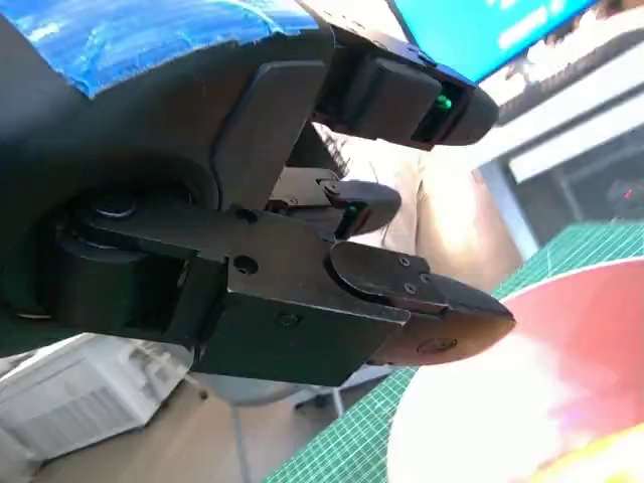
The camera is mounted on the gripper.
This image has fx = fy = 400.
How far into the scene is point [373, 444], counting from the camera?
About 0.346 metres.
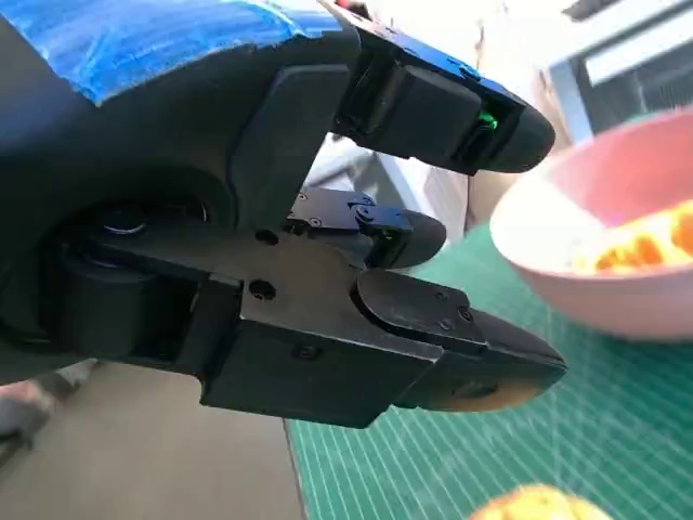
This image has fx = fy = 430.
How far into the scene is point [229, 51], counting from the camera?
About 0.055 metres.
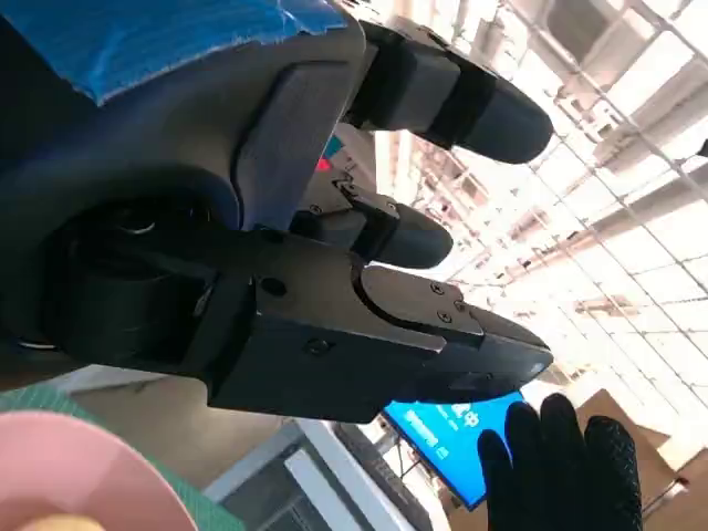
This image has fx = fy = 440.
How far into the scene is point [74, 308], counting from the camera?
About 0.064 metres.
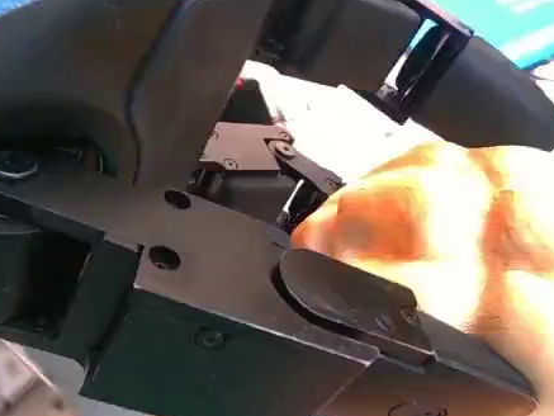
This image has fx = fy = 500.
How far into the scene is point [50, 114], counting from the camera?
About 0.060 metres.
